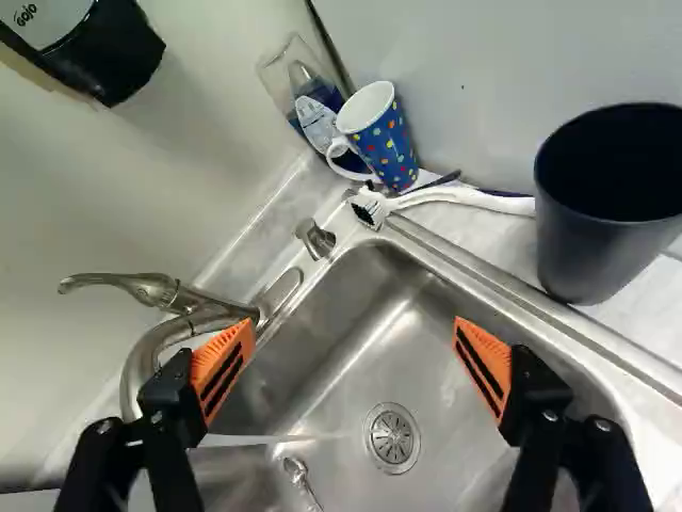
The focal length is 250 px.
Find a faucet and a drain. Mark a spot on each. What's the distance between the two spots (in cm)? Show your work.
Faucet: pixel (318, 240), depth ≈ 44.8 cm
Drain: pixel (391, 434), depth ≈ 48.9 cm
Gap across the image ≈ 39.3 cm
Depth gap = 48.9 - 44.8 = 4.1 cm
Distance = √(gap across the image² + depth gap²) = √(39.3² + 4.1²) = 39.5 cm
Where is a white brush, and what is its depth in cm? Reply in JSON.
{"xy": [370, 207], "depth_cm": 39.0}
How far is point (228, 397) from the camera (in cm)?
45.5
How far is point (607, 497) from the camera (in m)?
0.078
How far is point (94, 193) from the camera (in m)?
0.333
